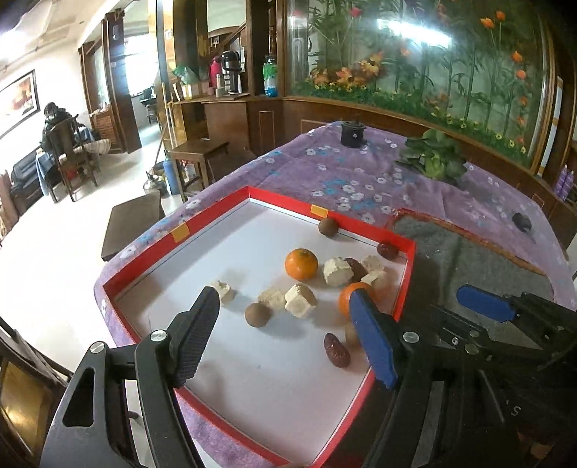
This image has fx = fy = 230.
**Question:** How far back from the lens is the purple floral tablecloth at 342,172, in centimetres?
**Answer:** 44.3 cm

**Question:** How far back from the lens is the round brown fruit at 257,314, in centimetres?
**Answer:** 17.9 cm

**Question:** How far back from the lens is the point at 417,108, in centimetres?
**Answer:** 105.6 cm

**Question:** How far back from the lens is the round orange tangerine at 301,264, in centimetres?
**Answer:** 21.8 cm

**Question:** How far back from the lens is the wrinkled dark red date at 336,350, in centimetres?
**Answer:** 16.0 cm

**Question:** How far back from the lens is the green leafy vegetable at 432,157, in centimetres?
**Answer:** 41.6 cm

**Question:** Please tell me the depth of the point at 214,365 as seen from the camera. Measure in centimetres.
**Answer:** 15.7 cm

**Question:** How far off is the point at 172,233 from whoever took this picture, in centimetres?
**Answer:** 25.5 cm

